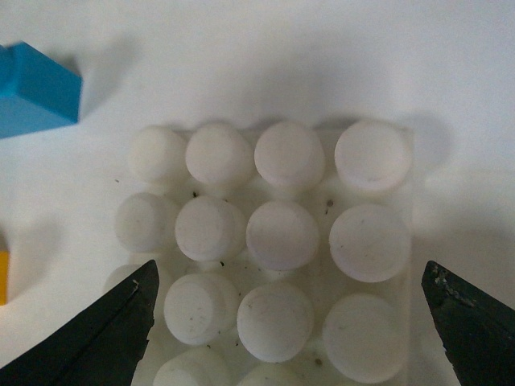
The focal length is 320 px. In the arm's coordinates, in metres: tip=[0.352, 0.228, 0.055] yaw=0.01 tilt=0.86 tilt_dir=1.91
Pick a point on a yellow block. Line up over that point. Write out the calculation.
Yellow block: pixel (4, 255)
Where the gripper would land: (295, 271)
Error right in the picture: about -0.188 m
Error up in the picture: about 0.010 m
Picture right, in the arm's axes = (cos(yaw), sin(yaw)) = (cos(0.01), sin(0.01)) = (1.000, 0.010)
Picture up, in the arm's axes = (-sin(yaw), cos(yaw)) = (-0.010, 1.000)
Move = error right * picture right + error up * picture up = -0.188 * (1.000, 0.010) + 0.010 * (-0.010, 1.000) = (-0.188, 0.008) m
Target = tip + move = (0.352, 0.228) + (-0.188, 0.008) = (0.164, 0.236) m
Distance to move = sqrt((-0.188)^2 + 0.008^2) = 0.188 m
Lined up before the move (within 0.02 m)? 0.188 >= 0.02, so no
